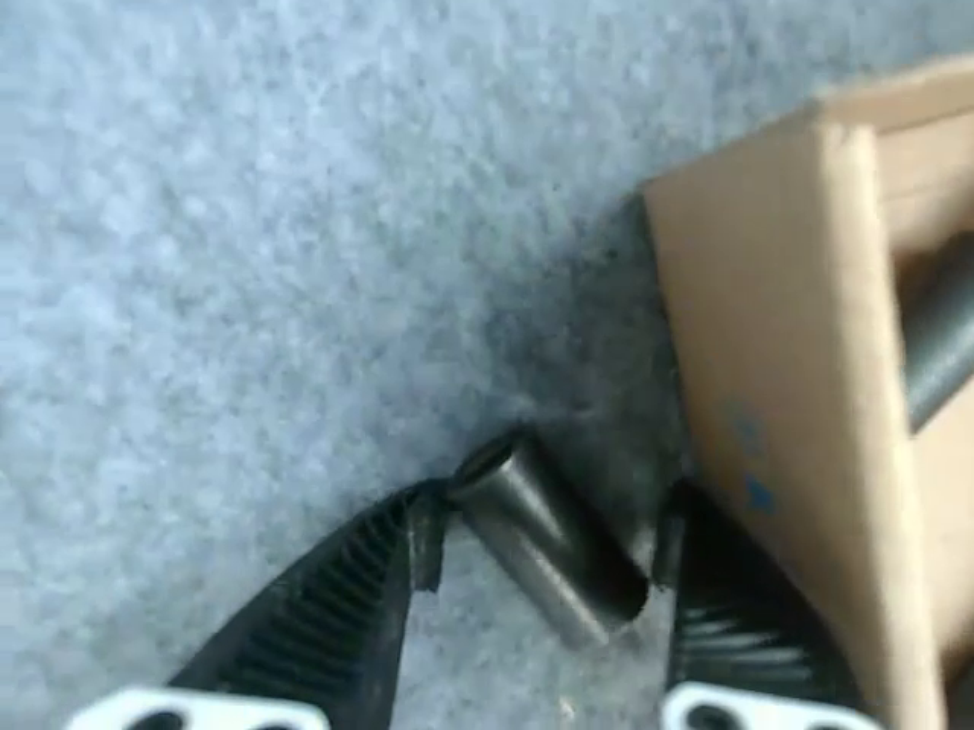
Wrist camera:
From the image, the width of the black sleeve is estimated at 16mm.
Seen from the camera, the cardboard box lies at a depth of 81mm.
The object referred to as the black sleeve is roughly 34mm long.
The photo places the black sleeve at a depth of 103mm.
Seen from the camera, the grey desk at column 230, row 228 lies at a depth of 107mm.
